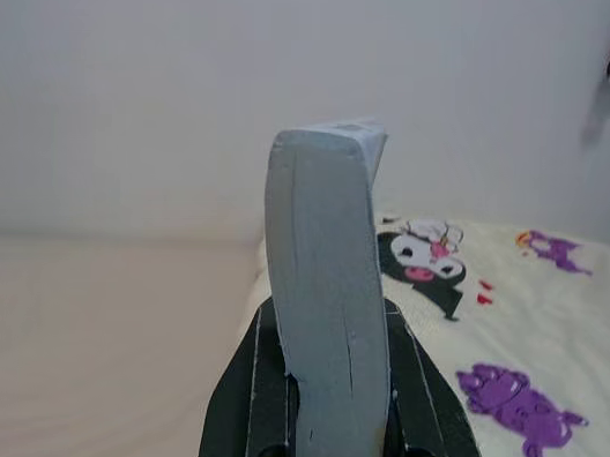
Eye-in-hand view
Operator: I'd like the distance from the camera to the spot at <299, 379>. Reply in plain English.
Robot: Its depth is about 6.9 centimeters.
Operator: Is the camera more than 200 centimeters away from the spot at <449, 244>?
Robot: No.
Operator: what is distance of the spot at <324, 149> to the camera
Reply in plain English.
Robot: Depth: 6.9 centimeters.
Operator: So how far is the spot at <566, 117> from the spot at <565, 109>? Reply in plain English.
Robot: 1.4 centimeters or so.
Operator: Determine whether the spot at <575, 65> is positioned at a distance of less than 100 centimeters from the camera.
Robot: Yes.
